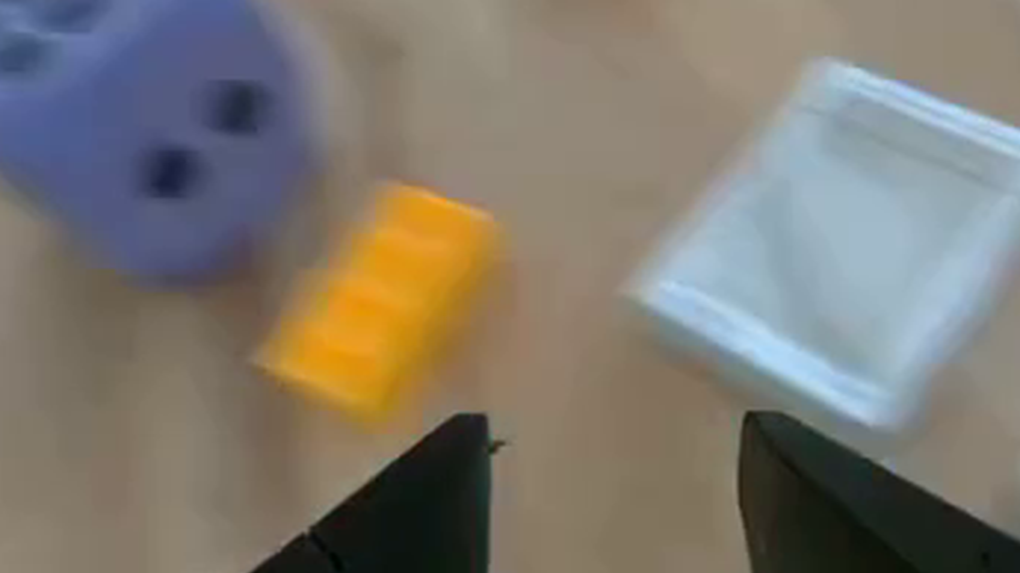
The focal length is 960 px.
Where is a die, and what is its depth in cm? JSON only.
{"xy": [137, 78], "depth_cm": 24.4}
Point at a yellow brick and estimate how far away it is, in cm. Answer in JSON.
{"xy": [376, 296], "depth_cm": 25.0}
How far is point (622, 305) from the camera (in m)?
0.256
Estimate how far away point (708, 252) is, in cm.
23.8
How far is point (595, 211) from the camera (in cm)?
27.5
